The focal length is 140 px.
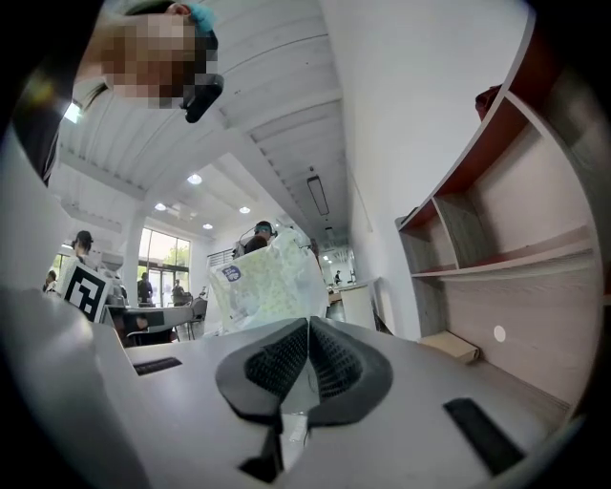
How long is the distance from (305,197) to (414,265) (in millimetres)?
2591

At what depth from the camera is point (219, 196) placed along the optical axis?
8.954 feet

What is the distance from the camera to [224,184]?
2487 mm

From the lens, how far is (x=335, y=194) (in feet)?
9.64

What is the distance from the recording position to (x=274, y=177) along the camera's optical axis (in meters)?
2.10

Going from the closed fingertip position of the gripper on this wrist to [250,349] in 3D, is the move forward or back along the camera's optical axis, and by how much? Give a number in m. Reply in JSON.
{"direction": "back", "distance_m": 0.047}

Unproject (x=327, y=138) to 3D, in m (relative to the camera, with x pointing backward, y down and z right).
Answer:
(-1.770, -1.507, 0.296)

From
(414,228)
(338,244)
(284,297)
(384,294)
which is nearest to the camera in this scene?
(284,297)

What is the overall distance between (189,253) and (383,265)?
203.15 inches

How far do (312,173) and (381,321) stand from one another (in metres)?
2.69

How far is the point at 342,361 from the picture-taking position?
67 millimetres

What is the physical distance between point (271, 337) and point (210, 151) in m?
2.21

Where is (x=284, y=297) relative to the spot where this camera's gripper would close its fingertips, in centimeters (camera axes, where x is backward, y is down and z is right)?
(-1.7, -0.6, -1.4)

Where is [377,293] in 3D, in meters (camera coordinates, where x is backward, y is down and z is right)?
(-2.060, 0.762, 1.100)

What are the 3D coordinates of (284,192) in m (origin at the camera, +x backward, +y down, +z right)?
(-2.438, -0.925, -0.407)

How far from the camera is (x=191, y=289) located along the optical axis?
3.57 meters

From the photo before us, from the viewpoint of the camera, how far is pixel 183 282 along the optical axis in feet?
11.76

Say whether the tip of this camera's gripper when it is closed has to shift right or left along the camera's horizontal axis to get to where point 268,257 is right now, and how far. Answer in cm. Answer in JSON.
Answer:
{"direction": "left", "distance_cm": 2.9}

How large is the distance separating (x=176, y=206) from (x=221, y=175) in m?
1.61

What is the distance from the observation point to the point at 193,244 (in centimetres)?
387.1

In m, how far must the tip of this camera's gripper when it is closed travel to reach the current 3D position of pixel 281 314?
0.02

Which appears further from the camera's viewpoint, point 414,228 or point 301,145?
point 301,145

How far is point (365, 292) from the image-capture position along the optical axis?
1511 millimetres

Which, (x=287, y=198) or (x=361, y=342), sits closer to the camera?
(x=361, y=342)

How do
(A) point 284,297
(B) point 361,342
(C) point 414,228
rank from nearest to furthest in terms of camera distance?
(B) point 361,342, (A) point 284,297, (C) point 414,228

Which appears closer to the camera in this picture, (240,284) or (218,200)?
(240,284)

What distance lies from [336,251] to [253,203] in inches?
102.69
